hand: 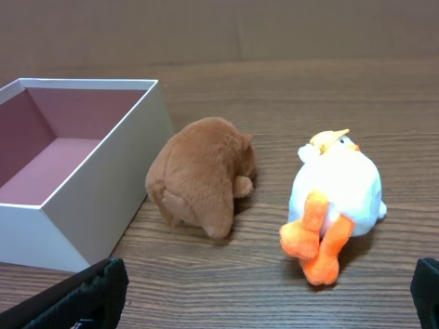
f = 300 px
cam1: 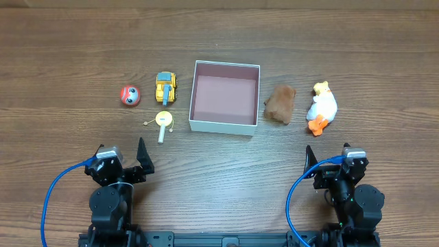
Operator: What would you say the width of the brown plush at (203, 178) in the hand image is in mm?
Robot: 89
